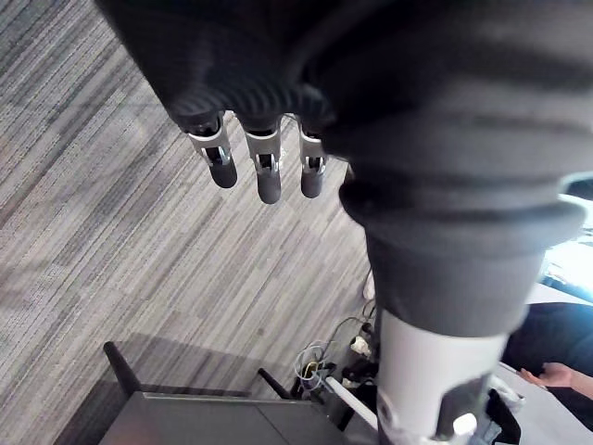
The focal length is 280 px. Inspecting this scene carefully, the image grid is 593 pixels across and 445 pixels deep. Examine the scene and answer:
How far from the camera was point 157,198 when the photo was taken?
2.293 ft

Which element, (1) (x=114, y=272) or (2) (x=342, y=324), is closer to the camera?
(1) (x=114, y=272)

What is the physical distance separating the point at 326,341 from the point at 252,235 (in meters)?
0.97

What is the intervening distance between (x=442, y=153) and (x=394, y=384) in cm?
7.0

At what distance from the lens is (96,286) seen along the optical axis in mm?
673

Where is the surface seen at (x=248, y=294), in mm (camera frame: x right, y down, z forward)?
(-206, 229, 1038)

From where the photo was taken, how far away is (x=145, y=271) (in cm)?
74.2

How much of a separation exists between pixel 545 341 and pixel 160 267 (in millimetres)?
1473

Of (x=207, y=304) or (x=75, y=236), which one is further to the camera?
(x=207, y=304)

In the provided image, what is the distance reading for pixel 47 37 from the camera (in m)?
0.47

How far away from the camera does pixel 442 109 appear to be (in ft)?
0.14

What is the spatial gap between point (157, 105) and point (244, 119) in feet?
2.12

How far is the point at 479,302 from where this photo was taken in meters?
0.06

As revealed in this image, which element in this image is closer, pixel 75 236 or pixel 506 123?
pixel 506 123

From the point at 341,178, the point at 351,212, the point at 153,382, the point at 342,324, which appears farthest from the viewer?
the point at 342,324

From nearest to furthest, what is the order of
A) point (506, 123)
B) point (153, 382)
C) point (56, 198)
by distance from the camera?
point (506, 123) < point (56, 198) < point (153, 382)

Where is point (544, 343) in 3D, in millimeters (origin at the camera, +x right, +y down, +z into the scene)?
(983, 454, 1143)

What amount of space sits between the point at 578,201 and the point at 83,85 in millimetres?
725

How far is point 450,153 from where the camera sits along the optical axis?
0.151 ft

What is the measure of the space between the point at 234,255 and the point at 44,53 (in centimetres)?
63.6

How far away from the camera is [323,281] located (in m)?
1.38

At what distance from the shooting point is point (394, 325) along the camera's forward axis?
76 millimetres

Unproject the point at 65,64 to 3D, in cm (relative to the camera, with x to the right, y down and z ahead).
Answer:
(-43.5, -30.6, 50.2)
